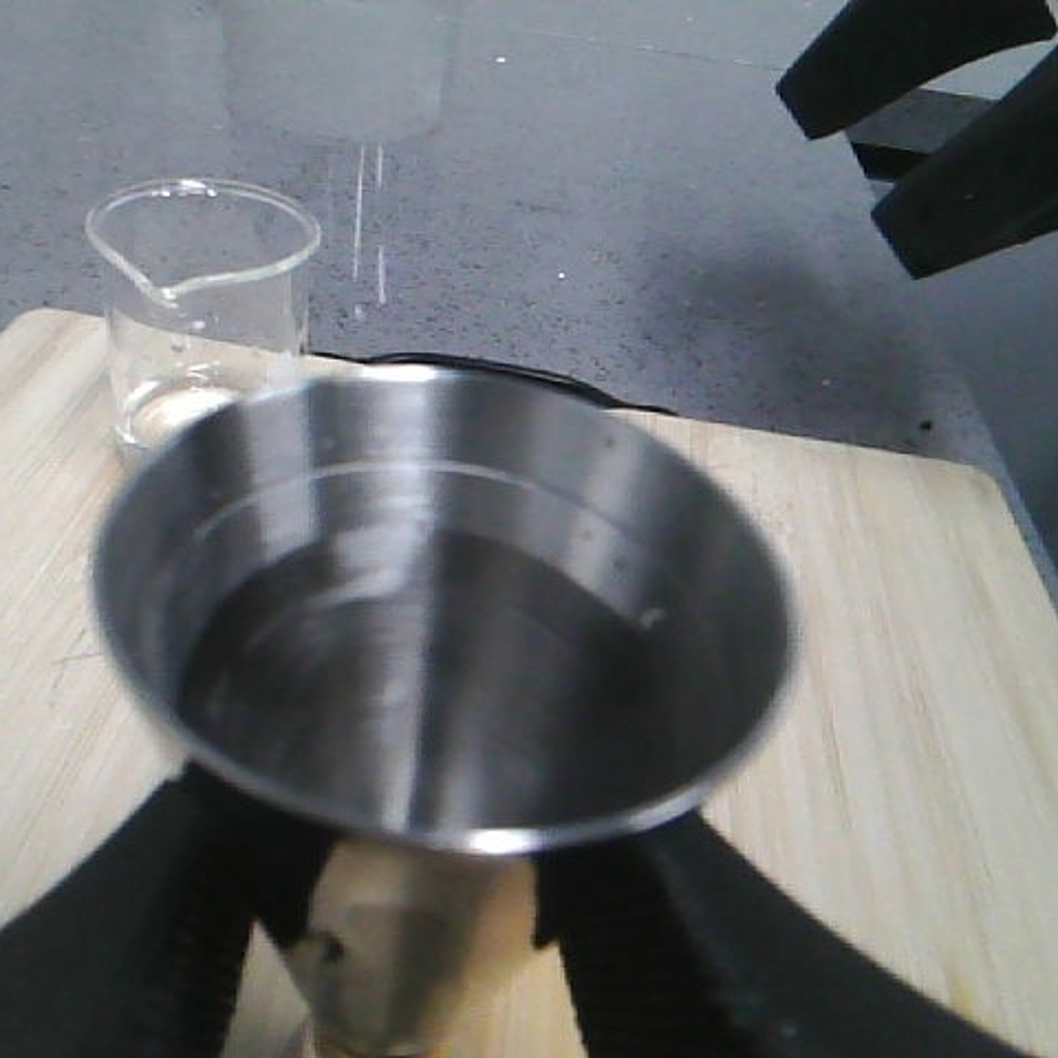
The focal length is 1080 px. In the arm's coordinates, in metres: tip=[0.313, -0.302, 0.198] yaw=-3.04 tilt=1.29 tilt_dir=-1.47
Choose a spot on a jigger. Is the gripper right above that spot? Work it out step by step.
Jigger: pixel (463, 633)
Where the gripper would land: (414, 793)
Gap right in the picture: about 0.003 m
Gap up in the picture: about 0.003 m
Picture right, in the arm's axes = (cos(yaw), sin(yaw)) = (cos(-3.04), sin(-3.04)) = (-0.995, -0.101)
Picture up, in the arm's axes = (-sin(yaw), cos(yaw)) = (0.101, -0.995)
Move = gap right * picture right + gap up * picture up = 0.003 * (-0.995, -0.101) + 0.003 * (0.101, -0.995) = (-0.003, -0.003) m
Target = tip + move = (0.313, -0.302) + (-0.003, -0.003) = (0.310, -0.305) m
Length of the move = sqrt((-0.003)^2 + (-0.003)^2) = 0.004 m
Lined up (within 0.02 m)? 0.004 < 0.02, so yes
